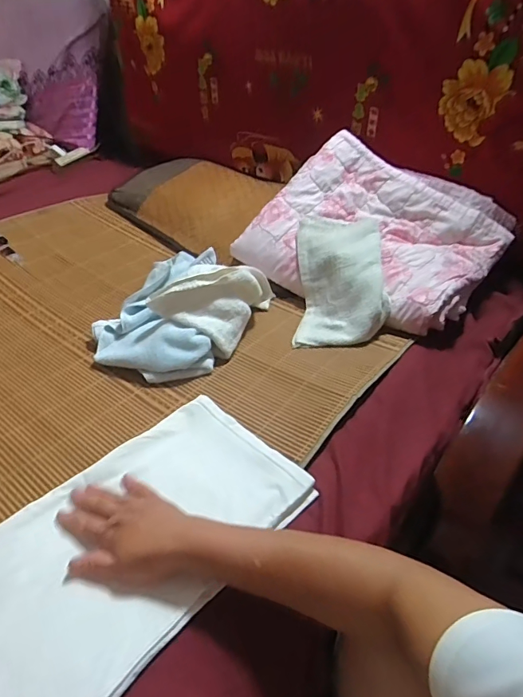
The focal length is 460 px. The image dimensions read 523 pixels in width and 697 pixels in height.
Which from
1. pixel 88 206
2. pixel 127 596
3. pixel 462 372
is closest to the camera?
pixel 127 596

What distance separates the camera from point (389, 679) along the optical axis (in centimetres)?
39.6

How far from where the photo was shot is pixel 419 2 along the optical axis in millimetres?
838

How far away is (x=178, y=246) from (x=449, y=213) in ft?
1.969

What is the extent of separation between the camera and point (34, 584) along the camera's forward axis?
474mm

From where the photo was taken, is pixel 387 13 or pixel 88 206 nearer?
pixel 387 13

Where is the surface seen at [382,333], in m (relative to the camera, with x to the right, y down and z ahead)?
(0.217, -0.026, 0.821)

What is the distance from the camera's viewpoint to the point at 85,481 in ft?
1.888

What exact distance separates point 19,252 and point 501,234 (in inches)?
40.63

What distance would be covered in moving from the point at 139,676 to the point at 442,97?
1.016 m

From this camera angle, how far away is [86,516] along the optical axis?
0.522 metres

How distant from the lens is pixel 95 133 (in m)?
1.562

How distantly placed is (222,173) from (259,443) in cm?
85.4

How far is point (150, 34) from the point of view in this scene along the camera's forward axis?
1.245 m

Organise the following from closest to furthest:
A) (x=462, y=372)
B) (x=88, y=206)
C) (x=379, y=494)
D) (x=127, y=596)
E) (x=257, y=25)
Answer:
(x=127, y=596)
(x=379, y=494)
(x=462, y=372)
(x=257, y=25)
(x=88, y=206)

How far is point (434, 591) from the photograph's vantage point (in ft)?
1.186

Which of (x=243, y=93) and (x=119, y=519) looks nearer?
(x=119, y=519)

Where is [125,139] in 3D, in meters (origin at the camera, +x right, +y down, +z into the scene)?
(-0.463, -0.710, 1.561)

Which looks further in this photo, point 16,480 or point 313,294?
point 313,294

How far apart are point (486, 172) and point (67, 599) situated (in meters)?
1.014

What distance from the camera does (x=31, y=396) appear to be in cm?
70.5

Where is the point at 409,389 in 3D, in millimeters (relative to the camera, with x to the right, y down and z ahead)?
(231, 64, 712)

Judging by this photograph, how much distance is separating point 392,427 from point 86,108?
57.65 inches
